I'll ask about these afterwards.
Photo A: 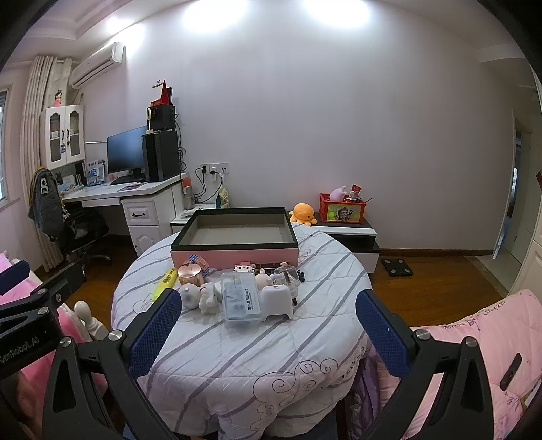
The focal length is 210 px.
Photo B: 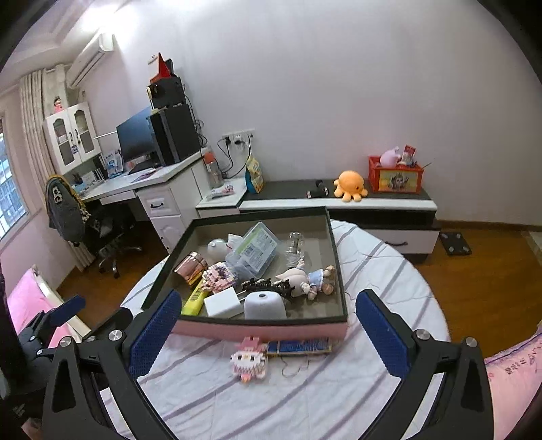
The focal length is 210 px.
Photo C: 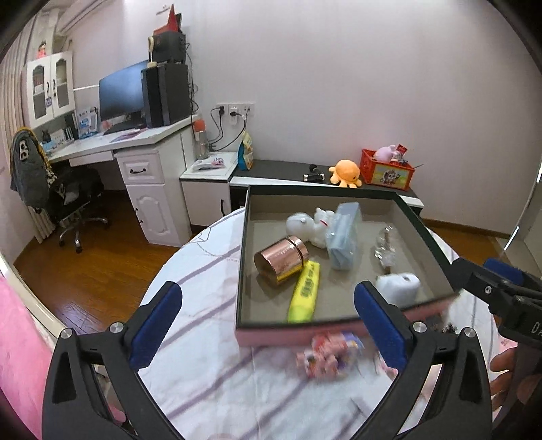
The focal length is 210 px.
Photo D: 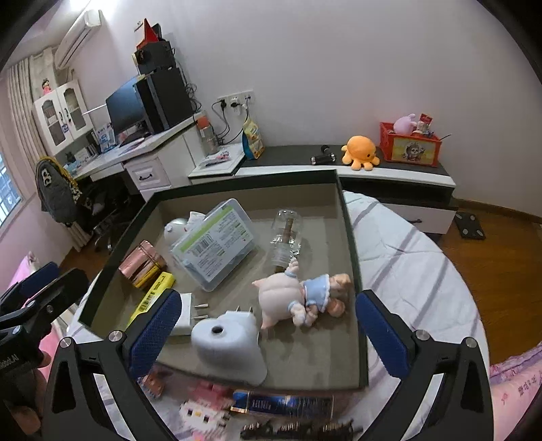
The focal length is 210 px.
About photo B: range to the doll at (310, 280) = 0.3 metres
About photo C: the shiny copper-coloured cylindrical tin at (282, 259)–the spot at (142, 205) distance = 1.1 metres
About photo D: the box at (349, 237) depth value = 0.2 metres
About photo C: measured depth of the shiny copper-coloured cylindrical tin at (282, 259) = 0.2 metres
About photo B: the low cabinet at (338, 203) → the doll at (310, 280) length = 0.9 metres
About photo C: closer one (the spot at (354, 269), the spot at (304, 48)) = the spot at (354, 269)
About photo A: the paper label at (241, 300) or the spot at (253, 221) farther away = the spot at (253, 221)
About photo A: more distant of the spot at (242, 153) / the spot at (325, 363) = the spot at (242, 153)
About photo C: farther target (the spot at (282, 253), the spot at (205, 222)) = the spot at (205, 222)
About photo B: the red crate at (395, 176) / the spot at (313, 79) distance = 0.7 metres
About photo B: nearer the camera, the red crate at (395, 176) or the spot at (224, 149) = the red crate at (395, 176)
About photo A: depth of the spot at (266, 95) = 1.3 metres
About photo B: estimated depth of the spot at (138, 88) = 1.2 metres
